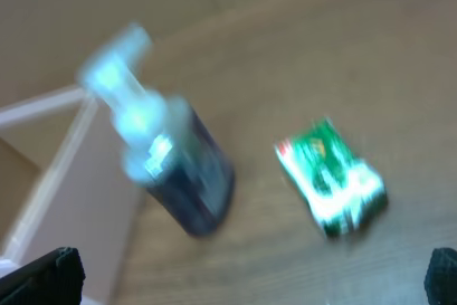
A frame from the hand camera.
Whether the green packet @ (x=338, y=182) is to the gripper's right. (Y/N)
Y
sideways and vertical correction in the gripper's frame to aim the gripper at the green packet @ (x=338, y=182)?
The gripper should go 6.6 cm right and 7.5 cm down.
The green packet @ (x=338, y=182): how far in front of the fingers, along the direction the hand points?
16.5 cm along the approach axis.
